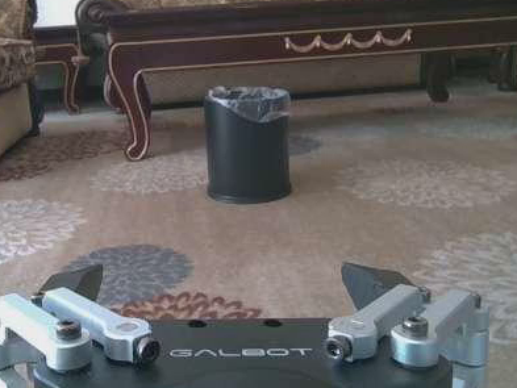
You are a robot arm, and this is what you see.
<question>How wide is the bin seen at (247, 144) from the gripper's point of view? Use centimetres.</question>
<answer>approx. 20.3 centimetres</answer>
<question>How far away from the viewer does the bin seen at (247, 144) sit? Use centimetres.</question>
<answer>approx. 126.7 centimetres</answer>
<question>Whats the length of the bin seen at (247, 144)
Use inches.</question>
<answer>approx. 11.7 inches</answer>
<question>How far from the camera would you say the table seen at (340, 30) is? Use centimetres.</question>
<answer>approx. 180.0 centimetres</answer>
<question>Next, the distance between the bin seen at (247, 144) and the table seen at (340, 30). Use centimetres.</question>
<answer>approx. 76.6 centimetres</answer>
